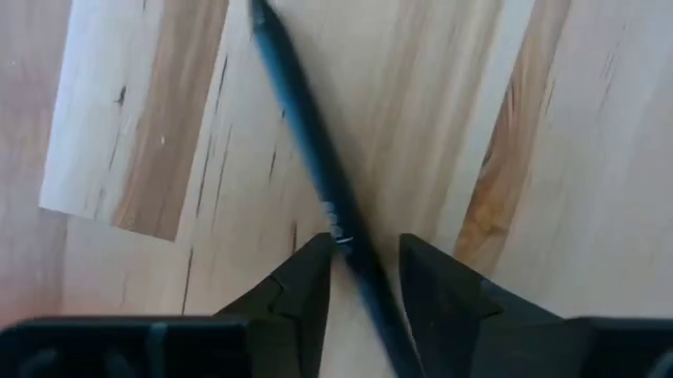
Work out how far the point at (583, 188) is from the camera's viewpoint. Use millimeters. Digits only.
109

depth of the point at (138, 312)
Use millimeters. Digits only.
111

What is the distance between the camera and the black pen at (305, 137)? Use millimeters. Digits only.
104

What depth would a depth sensor at the camera report for the point at (409, 353)? Use millimeters. Digits only.
115

